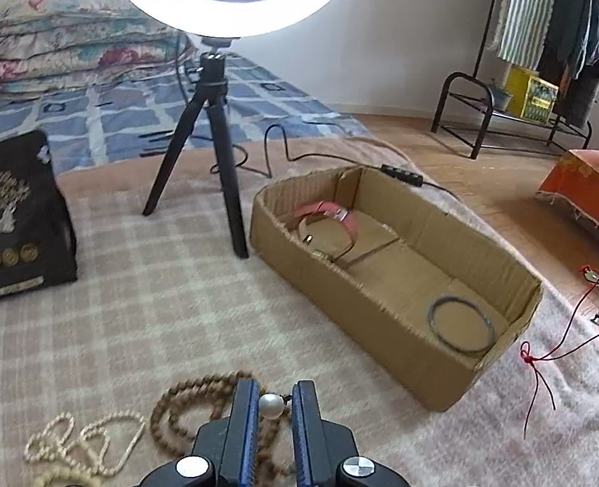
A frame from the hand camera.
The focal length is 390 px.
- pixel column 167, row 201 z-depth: 45.3 cm
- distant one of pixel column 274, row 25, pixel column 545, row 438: pixel column 274, row 25
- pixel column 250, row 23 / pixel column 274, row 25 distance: 2.6 cm
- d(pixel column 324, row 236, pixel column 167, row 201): 19.3 cm
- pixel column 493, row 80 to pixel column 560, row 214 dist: 85.1 cm
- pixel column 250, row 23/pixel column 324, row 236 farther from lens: pixel column 324, row 236
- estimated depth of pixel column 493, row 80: 186.3 cm
